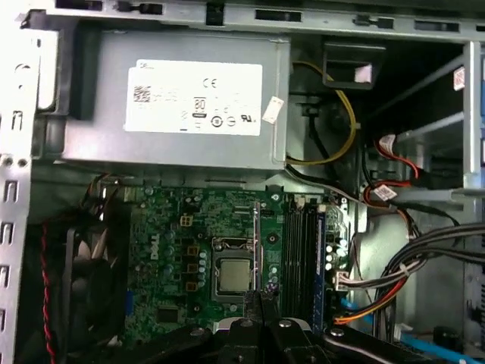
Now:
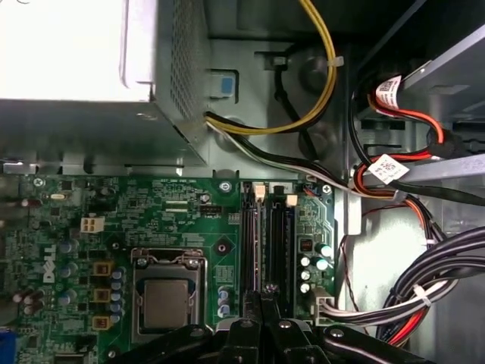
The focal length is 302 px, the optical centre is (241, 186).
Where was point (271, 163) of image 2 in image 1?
[307, 182]
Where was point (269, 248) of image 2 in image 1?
[304, 239]
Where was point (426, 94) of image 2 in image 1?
[412, 143]
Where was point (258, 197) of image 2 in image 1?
[299, 205]
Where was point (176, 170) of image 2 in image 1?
[241, 184]
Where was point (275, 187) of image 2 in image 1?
[311, 199]
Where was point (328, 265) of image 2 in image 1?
[344, 252]
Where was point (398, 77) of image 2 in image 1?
[393, 135]
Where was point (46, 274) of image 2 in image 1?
[153, 254]
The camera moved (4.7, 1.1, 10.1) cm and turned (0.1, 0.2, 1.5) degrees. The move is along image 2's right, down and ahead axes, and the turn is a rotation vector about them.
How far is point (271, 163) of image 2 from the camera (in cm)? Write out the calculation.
Same point in image 1: (307, 182)
Lens distortion: small
With the camera's turn undone = (307, 182) rotated by (-0.1, -0.2, -1.5) degrees = (306, 181)
Parallax in x = 306 - 271 = 35 px
Pixels from centre = 306 - 241 = 65 px
Depth = (focal length * move right - pixels from centre * move ahead) / parallax = (302 * 4.7 - 65 * 10.1) / 35 = (1419.4 - 656.5) / 35 = 762.9 / 35 = 21.8 cm
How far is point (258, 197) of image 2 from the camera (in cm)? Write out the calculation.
Same point in image 1: (299, 205)
Lens distortion: small
With the camera's turn undone = (299, 205) rotated by (-0.1, -0.2, -1.5) degrees = (298, 204)
Parallax in x = 298 - 258 = 40 px
Pixels from centre = 298 - 241 = 57 px
Depth = (focal length * move right - pixels from centre * move ahead) / parallax = (302 * 4.7 - 57 * 10.1) / 40 = (1419.4 - 575.7) / 40 = 843.7 / 40 = 21.1 cm
